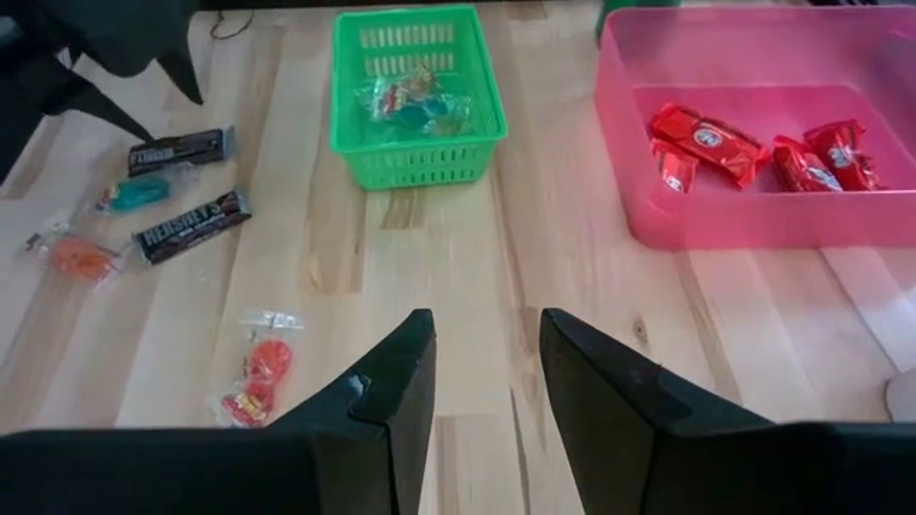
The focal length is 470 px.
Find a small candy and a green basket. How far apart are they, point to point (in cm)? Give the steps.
Small candy: pixel (704, 136), depth ≈ 34.8 cm
Green basket: pixel (387, 40), depth ≈ 38.2 cm
Difference across the image ≈ 25.9 cm
Depth difference = 38.2 − 34.8 = 3.4 cm
Distance = √(difference across the image² + depth difference²) = √(25.9² + 3.4²) = 26.1 cm
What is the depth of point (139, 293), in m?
0.30
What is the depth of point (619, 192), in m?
0.34
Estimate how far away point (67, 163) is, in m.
0.35
